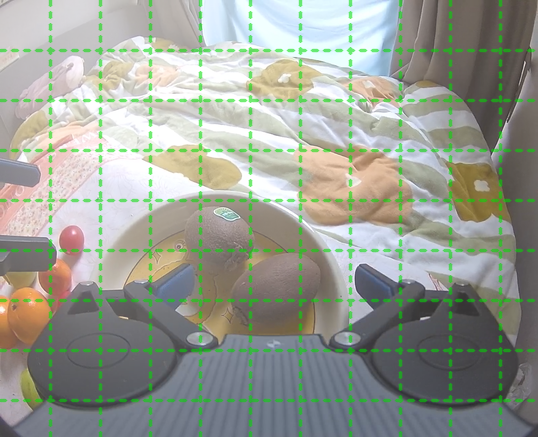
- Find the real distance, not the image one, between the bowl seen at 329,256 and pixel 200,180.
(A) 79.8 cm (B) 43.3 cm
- B
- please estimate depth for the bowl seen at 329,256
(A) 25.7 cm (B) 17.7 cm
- B
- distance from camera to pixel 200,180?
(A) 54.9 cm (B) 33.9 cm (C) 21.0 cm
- A
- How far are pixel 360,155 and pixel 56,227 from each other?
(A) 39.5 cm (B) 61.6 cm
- B
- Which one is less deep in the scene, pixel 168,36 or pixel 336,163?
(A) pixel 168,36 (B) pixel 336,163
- B
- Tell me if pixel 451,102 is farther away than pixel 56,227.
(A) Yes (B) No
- A
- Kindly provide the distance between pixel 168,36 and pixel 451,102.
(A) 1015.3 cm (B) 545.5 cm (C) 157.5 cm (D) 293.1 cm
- C
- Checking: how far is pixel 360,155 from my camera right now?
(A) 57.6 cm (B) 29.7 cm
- A
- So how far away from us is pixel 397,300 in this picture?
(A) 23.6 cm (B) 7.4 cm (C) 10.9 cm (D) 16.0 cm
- B
